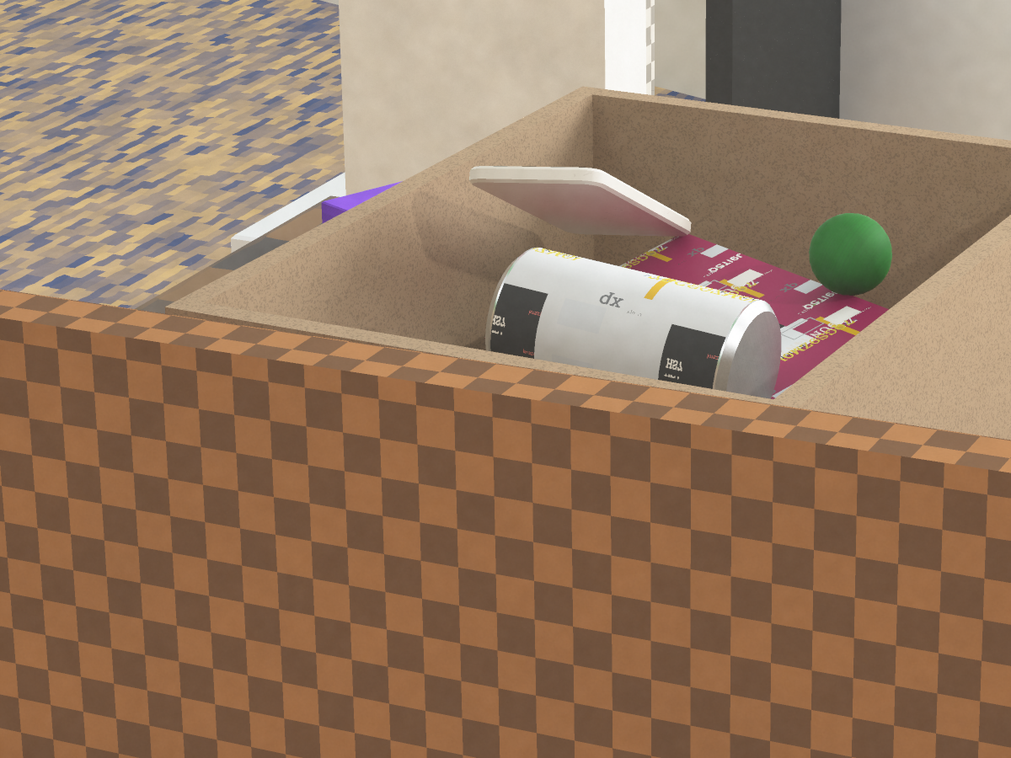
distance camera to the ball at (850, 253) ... 156 centimeters
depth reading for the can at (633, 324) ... 146 centimeters
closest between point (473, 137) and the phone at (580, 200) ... the phone at (580, 200)
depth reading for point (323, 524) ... 86 centimeters
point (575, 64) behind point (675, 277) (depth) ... 124 centimeters
